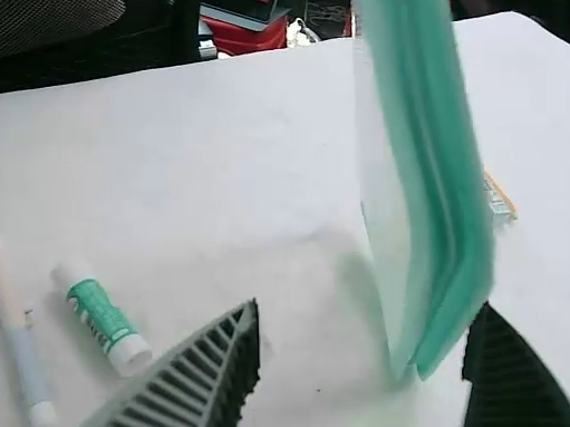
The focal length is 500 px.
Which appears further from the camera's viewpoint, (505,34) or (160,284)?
(505,34)

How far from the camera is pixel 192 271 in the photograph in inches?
12.75

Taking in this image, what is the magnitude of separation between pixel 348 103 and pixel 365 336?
0.799 ft

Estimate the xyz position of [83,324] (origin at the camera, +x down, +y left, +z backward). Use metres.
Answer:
(0.066, 0.119, -0.298)

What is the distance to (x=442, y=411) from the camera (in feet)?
0.85

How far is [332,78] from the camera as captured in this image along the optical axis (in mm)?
493

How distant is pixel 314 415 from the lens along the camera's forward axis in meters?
0.26

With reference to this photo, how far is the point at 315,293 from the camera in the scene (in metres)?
0.31

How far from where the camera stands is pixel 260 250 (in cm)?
33.6

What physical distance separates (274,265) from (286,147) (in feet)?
0.41

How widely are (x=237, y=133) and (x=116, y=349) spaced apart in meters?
0.22

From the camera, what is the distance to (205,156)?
405 millimetres

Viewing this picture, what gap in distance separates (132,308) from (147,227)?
66 millimetres

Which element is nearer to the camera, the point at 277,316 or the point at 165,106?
the point at 277,316

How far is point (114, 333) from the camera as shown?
0.27 meters

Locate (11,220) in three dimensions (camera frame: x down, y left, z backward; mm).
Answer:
(5, 190, -354)

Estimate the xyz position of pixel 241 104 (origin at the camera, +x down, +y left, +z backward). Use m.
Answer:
(-0.100, 0.040, -0.459)

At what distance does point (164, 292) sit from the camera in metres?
0.31

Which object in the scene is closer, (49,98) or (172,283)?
(172,283)

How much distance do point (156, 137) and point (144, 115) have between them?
3.6 cm

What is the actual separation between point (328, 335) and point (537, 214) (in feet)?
0.61
